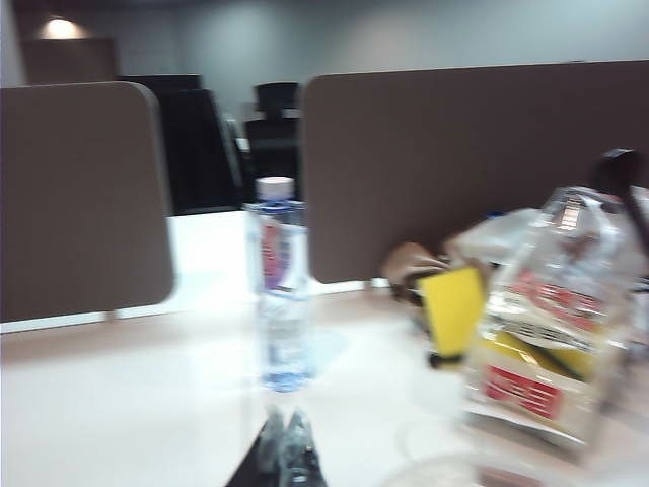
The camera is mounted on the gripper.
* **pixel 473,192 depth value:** 28.6 inches.
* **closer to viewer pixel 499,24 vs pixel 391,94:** Pixel 391,94.
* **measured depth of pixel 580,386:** 15.2 inches.
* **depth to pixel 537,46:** 139.8 inches.
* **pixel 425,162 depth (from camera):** 27.6 inches.
